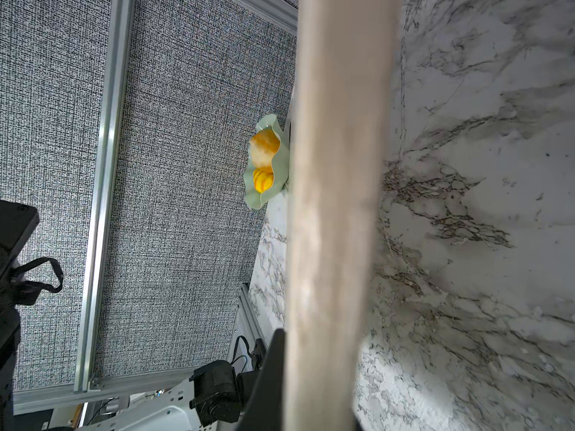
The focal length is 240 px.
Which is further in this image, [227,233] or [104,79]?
[227,233]

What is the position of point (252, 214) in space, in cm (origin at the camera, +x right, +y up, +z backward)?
(-10.9, 0.5, -76.4)

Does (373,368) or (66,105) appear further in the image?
(66,105)

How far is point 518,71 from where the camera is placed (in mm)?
184

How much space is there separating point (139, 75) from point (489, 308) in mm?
707

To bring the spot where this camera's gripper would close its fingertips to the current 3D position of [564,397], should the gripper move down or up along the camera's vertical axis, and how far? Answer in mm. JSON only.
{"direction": "down", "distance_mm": 60}

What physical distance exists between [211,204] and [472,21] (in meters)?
0.65

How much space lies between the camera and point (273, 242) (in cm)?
60.1

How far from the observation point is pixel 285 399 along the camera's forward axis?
0.06 m

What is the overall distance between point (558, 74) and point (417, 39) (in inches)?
6.30

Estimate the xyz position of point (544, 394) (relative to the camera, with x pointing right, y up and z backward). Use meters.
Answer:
(0.173, -0.112, -0.154)

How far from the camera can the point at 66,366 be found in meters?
0.71

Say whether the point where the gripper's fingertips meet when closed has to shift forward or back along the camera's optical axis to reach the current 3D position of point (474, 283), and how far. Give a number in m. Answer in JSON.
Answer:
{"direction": "forward", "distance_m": 0.101}

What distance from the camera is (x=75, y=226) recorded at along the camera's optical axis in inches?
24.72

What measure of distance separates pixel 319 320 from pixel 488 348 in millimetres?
205

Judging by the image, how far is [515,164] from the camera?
0.591 feet

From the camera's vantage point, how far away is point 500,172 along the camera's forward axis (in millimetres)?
189

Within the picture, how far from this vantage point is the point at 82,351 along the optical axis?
2.255 feet

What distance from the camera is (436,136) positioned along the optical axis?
0.24 meters

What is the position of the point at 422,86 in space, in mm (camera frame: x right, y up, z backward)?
(156, 138, -265)

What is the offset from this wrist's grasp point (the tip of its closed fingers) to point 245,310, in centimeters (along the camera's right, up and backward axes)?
(-12.9, -21.2, -63.5)

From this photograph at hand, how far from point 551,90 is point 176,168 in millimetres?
685

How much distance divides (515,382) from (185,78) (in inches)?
27.93

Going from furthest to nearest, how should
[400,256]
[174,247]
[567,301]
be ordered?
[174,247] → [400,256] → [567,301]

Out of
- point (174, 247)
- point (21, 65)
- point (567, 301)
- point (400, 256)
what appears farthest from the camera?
point (174, 247)

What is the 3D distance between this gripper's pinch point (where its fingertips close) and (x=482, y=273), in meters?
0.18

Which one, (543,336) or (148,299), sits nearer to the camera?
(543,336)
